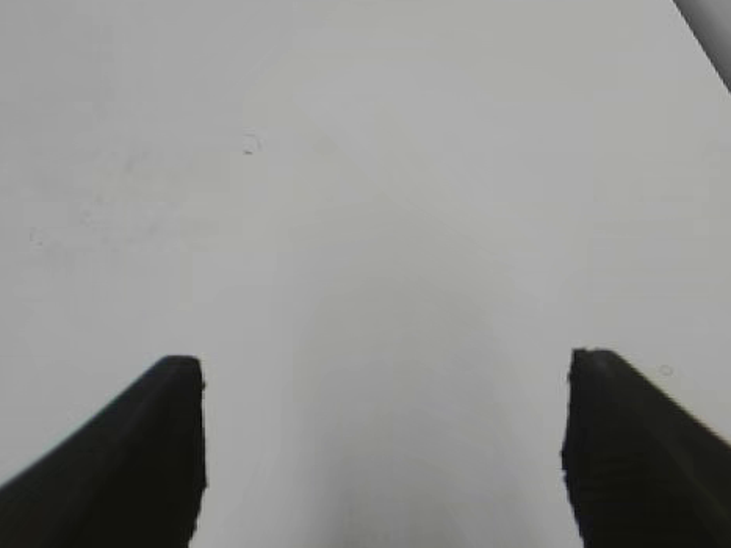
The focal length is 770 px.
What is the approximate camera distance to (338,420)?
0.349m

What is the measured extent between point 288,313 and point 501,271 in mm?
110

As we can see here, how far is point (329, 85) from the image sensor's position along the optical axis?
47.0 cm

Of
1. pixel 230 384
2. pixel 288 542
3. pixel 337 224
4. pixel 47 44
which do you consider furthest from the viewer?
pixel 47 44

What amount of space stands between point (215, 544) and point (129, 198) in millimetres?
196

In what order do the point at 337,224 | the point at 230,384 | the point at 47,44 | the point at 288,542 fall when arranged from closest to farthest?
1. the point at 288,542
2. the point at 230,384
3. the point at 337,224
4. the point at 47,44

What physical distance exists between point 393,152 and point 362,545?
0.714 feet

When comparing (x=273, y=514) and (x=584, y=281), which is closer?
(x=273, y=514)

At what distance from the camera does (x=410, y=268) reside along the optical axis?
0.393m

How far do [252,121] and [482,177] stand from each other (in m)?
0.141

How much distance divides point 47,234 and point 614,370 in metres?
0.368

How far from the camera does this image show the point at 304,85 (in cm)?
47.1

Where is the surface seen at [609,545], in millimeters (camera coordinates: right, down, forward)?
(33, 36, 104)

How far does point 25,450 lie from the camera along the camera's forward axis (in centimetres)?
34.7

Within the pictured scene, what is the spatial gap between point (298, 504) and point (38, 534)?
0.866 feet

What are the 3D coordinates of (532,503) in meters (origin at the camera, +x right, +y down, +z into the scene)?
(0.070, 0.096, 0.323)

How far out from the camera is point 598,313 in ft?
1.222

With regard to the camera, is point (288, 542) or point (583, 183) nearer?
point (288, 542)

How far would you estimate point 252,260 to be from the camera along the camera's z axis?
400 millimetres

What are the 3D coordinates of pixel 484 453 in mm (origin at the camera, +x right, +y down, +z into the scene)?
(52, 78, 336)

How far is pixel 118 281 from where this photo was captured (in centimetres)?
39.6

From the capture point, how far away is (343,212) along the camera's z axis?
1.362 feet

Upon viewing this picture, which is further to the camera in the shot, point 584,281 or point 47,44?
point 47,44
